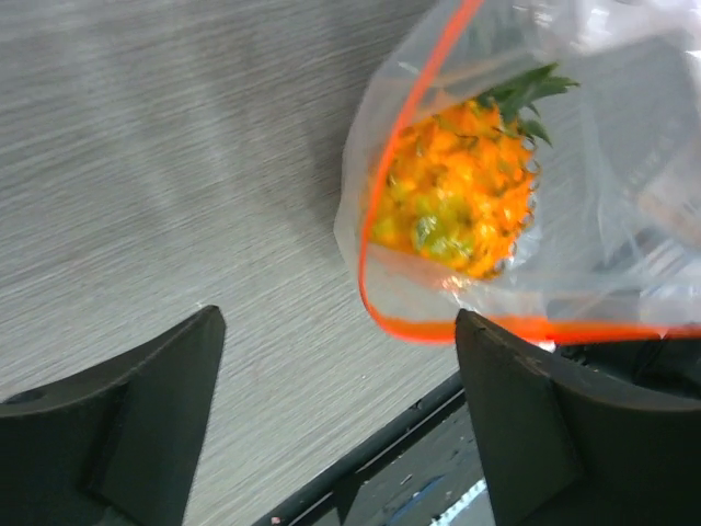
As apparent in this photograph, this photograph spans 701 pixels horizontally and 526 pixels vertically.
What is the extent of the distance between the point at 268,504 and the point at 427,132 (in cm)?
28.1

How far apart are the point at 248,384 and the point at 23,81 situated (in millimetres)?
199

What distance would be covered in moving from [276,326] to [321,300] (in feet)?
0.115

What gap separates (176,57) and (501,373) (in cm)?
21.1

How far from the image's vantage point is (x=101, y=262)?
0.219 meters

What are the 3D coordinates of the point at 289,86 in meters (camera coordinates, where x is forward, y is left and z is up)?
(0.249, 0.036, 0.104)

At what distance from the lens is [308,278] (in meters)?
0.286

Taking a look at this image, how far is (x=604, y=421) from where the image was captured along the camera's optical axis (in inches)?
2.58

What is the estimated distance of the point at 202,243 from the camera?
0.244m

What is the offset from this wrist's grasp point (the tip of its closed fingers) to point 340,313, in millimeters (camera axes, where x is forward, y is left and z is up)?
(158, 5, -16)

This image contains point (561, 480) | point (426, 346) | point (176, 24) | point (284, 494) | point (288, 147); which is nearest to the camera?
point (561, 480)

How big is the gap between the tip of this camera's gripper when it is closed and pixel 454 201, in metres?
0.098

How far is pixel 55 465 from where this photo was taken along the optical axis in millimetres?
62

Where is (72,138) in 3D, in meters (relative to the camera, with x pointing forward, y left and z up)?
(0.200, 0.131, 0.060)

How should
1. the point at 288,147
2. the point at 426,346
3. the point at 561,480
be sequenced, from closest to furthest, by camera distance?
the point at 561,480, the point at 288,147, the point at 426,346

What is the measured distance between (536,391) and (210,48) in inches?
8.77

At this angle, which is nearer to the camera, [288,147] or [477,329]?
[477,329]

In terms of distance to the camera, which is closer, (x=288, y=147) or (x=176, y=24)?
(x=176, y=24)

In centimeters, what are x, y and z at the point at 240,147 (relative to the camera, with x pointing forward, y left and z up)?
(24.2, 6.3, 6.7)

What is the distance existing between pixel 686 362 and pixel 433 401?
0.781ft

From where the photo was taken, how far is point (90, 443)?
0.232 ft

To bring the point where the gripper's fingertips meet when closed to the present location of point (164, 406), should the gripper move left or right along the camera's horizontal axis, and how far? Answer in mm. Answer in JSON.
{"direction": "left", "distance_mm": 40}

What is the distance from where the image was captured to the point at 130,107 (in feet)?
0.688

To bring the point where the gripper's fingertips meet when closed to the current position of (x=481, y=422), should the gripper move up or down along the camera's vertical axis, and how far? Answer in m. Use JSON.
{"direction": "down", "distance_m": 0.027}

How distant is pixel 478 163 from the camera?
8.47 inches

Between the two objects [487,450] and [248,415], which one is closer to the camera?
[487,450]

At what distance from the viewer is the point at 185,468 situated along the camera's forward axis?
11.3cm
